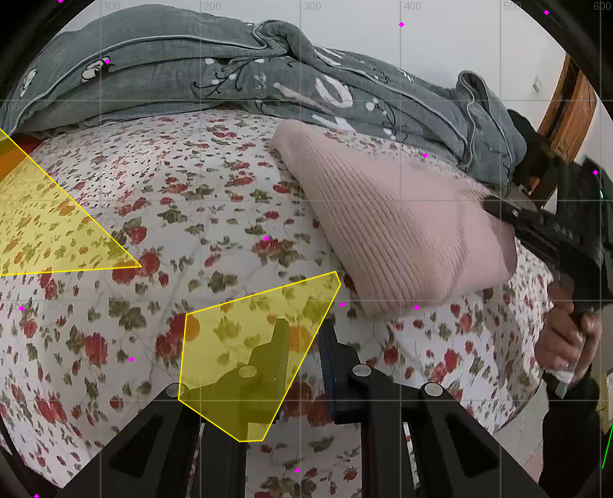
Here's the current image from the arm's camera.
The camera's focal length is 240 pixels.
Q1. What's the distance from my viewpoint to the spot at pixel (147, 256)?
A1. 14.9 centimeters

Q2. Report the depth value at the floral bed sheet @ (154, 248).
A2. 15.4 centimeters

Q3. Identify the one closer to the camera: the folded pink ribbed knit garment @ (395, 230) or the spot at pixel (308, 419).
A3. the spot at pixel (308, 419)

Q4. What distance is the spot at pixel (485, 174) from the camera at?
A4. 53.8 centimeters

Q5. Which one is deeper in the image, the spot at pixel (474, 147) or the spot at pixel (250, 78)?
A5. the spot at pixel (474, 147)

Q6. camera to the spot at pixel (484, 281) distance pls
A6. 15.3 centimeters

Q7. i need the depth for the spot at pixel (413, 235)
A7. 13.8 centimeters

